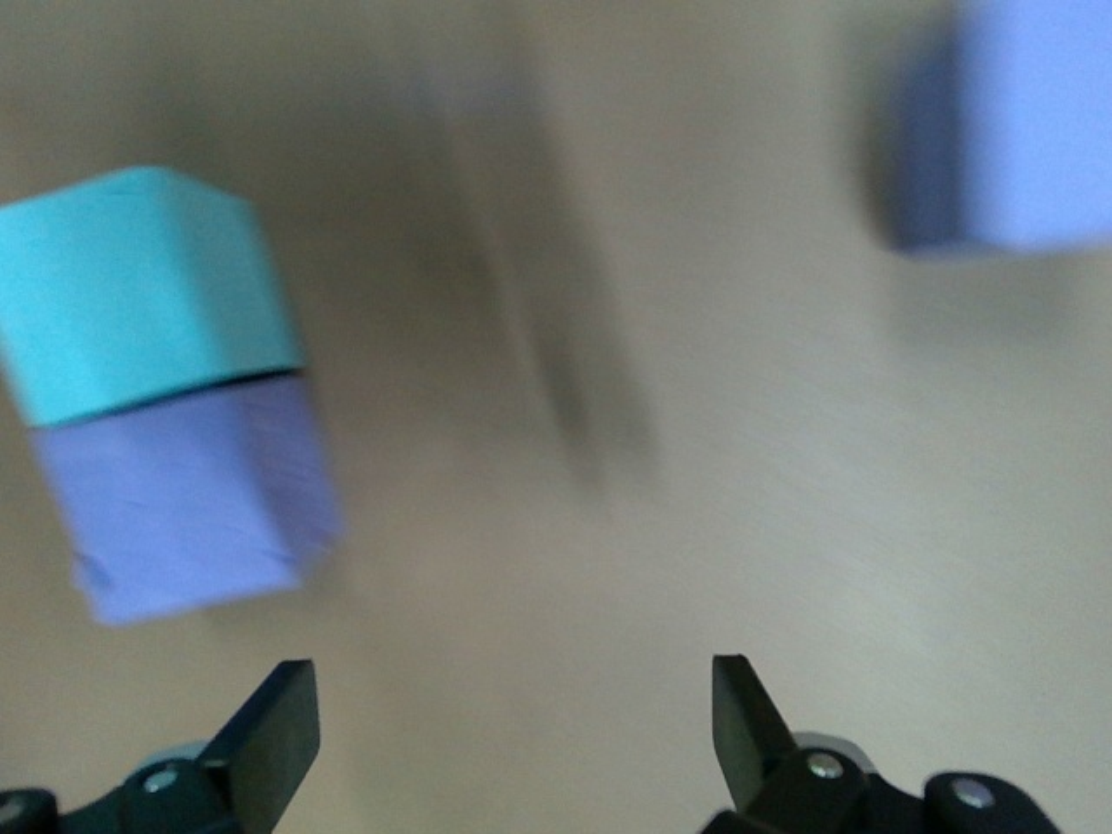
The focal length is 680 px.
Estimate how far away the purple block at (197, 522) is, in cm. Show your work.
Physical size ≈ 6.3 cm
Edges: (168, 400), (216, 601)
Size in pixels = √((216 - 168)² + (601 - 400)²) = 207 px
Depth = focal length × physical size / size in pixels = 680 × 6.3 / 207 = 20.7 cm
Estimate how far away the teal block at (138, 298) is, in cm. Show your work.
Physical size ≈ 6.2 cm
Edges: (110, 174), (161, 394)
Size in pixels = √((161 - 110)² + (394 - 174)²) = 226 px
Depth = focal length × physical size / size in pixels = 680 × 6.2 / 226 = 18.7 cm
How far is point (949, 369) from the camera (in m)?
0.229
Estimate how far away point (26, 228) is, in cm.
18.5
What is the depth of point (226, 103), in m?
0.236
